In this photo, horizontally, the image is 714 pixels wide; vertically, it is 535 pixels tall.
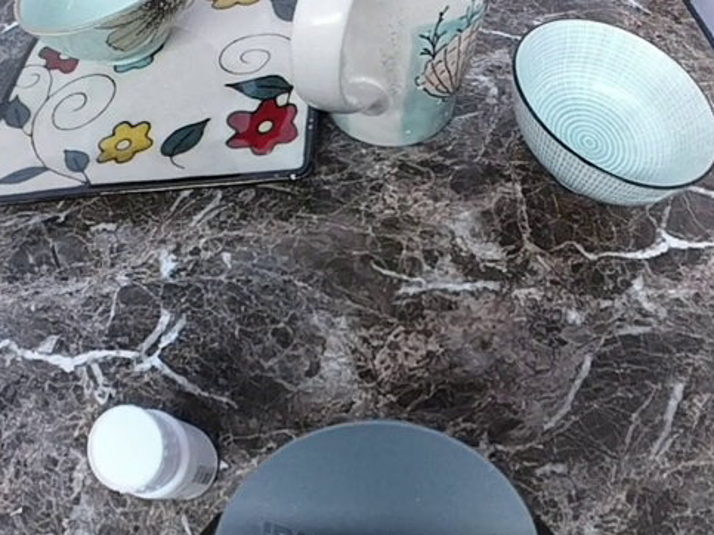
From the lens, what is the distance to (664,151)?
0.23m

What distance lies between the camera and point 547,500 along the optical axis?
18.9 cm

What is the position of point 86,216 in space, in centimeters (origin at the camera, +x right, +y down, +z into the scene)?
(-14.8, -2.9, 24.9)

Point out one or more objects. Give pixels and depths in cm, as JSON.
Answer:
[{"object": "dark-capped bottle", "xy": [153, 452], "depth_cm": 14.4}]

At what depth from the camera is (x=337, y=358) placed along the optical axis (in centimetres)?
21.7

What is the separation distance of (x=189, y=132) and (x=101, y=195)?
61mm

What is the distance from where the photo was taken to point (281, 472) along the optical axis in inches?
3.08

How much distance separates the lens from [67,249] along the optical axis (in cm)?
24.2

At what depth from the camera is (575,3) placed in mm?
329

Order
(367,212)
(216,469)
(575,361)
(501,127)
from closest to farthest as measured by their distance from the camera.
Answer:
(216,469)
(575,361)
(367,212)
(501,127)

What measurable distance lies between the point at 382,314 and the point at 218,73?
0.17m

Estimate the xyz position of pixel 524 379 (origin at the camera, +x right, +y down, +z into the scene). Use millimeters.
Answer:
(74, 49, 212)

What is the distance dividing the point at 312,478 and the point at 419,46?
17.5 cm

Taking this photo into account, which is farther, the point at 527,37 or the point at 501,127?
the point at 501,127

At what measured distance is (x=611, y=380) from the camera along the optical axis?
0.21 m

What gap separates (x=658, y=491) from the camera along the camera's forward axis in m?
0.19

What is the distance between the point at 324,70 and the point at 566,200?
16.0 cm

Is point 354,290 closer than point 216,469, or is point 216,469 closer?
point 216,469
